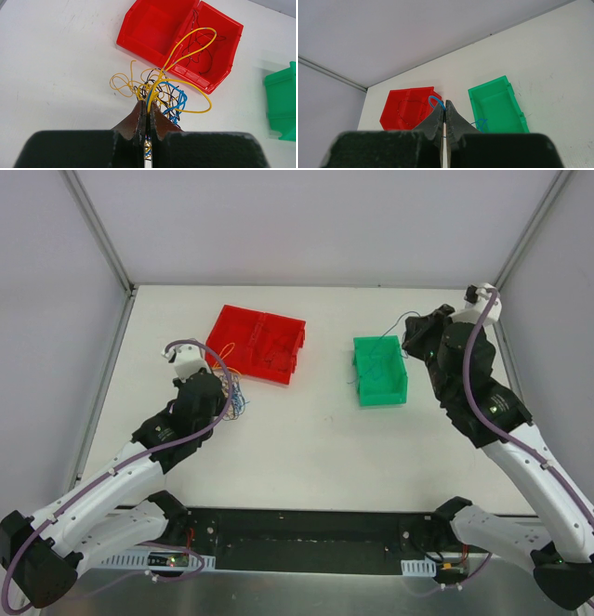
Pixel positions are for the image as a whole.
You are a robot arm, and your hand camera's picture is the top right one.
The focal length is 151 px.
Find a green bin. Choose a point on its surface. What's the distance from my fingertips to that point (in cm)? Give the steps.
Where the fingertips would meet: at (444, 103), depth ≈ 14.9 cm
Green bin: at (497, 105), depth ≈ 48.3 cm
Ahead = object depth - fingertip depth = 48.3 - 14.9 = 33.4 cm
Right of the fingertips ≈ 16.4 cm
Down from the fingertips ≈ 4.6 cm
Total distance = √(ahead² + right² + down²) = √(33.4² + 16.4² + 4.6²) = 37.5 cm
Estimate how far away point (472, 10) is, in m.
0.55
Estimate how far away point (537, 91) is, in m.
0.44
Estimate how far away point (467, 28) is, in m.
0.62
